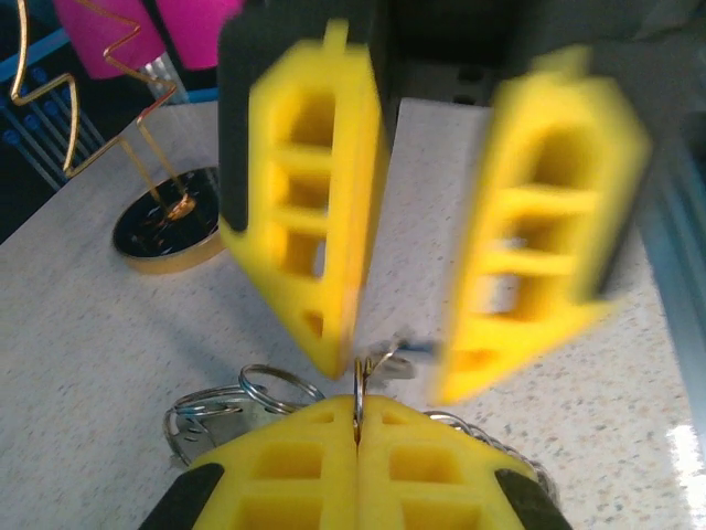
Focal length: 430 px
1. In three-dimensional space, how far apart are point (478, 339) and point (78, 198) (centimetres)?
64.1 centimetres.
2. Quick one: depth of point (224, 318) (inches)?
14.4 inches.
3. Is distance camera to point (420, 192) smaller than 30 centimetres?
No.
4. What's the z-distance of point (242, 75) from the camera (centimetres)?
7.3 centimetres.
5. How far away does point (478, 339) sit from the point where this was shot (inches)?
3.1 inches.
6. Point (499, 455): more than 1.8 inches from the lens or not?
Yes.
